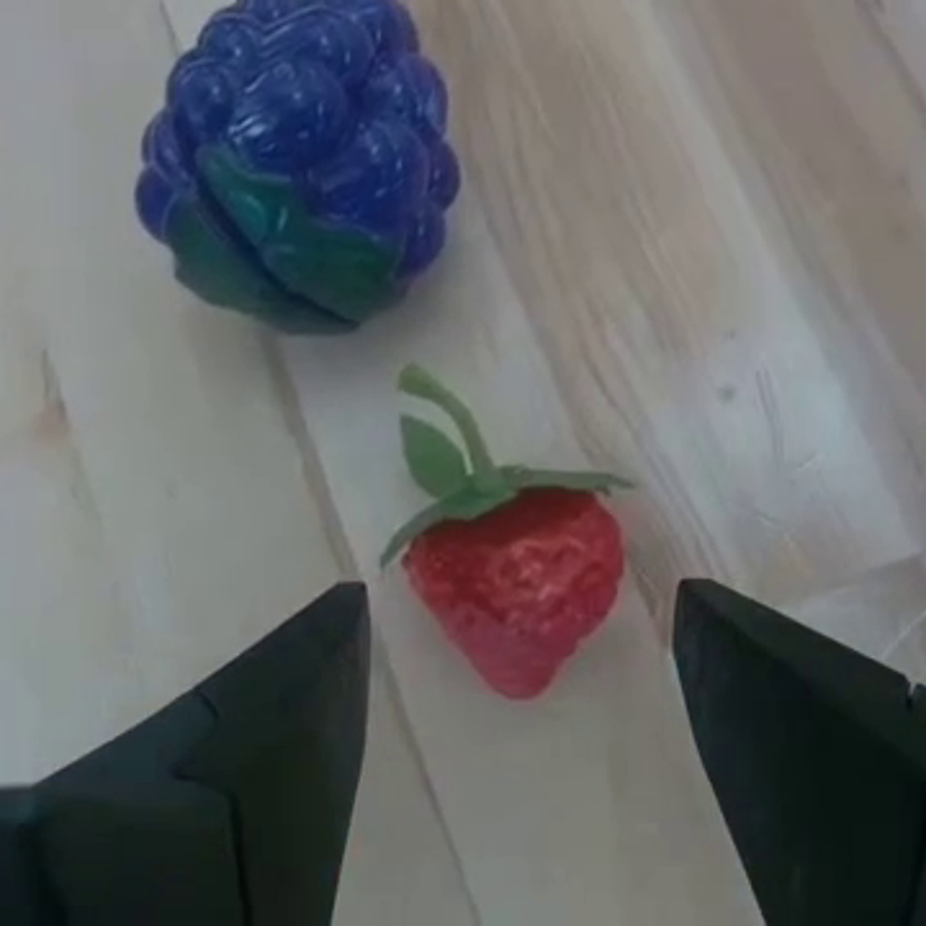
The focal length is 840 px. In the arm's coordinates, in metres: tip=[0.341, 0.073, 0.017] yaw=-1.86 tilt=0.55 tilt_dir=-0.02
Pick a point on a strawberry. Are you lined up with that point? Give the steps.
Strawberry: at (513, 585)
Spot straight below the gripper: (528, 609)
Gap right in the picture ~ -0.001 m
Gap up in the picture ~ 0.004 m
Picture right, in the arm's axes = (cos(yaw), sin(yaw)) = (cos(-1.86), sin(-1.86)) = (-0.285, -0.958)
Picture up, in the arm's axes = (-sin(yaw), cos(yaw)) = (0.958, -0.285)
Move = gap right * picture right + gap up * picture up = -0.001 * (-0.285, -0.958) + 0.004 * (0.958, -0.285) = (0.004, 0.000) m
New position = tip + move = (0.341, 0.073) + (0.004, 0.000) = (0.345, 0.073) m
Distance to move = sqrt(0.004**2 + 0.000**2) = 0.004 m
Lined up (within 0.02 m)? 0.004 < 0.02, so yes
